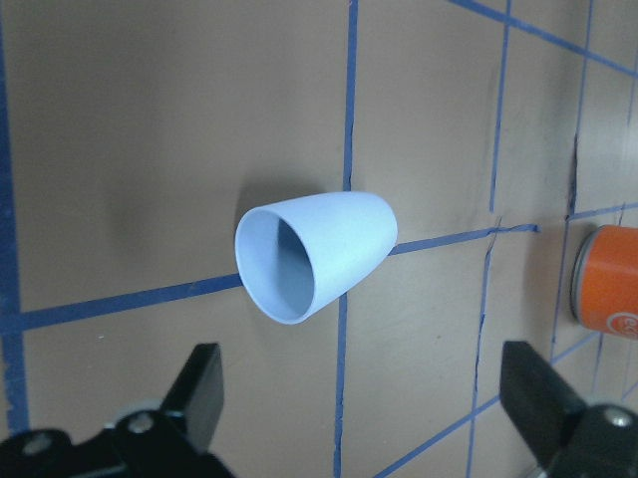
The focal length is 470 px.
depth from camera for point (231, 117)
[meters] I'd estimate 0.316m.
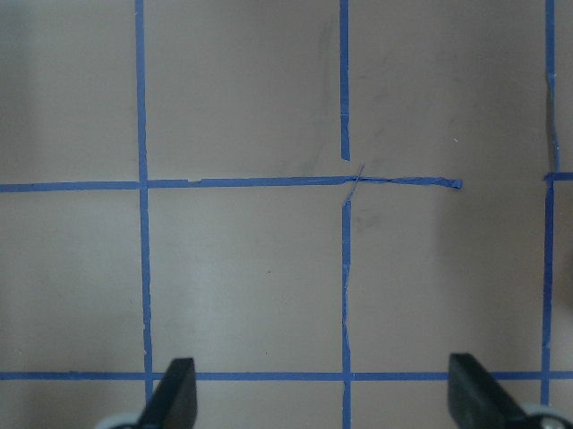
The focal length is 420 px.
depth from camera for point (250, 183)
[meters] I'd estimate 0.496m.
